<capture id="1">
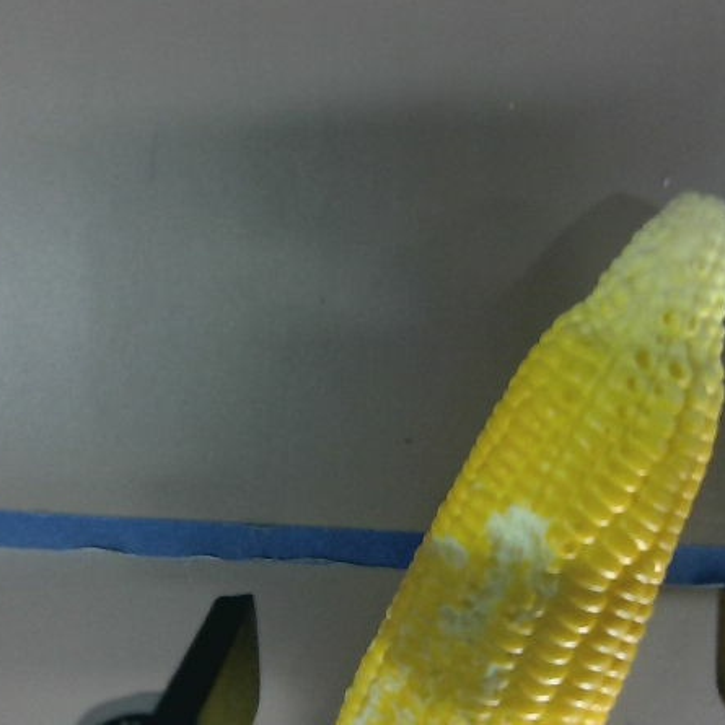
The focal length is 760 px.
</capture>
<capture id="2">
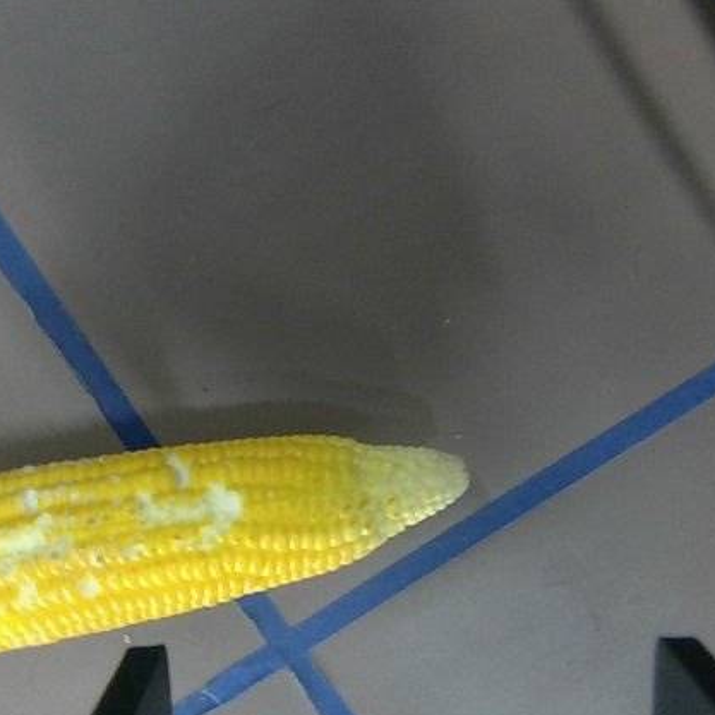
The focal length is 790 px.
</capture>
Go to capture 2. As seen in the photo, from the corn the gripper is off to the right.
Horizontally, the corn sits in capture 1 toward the right.
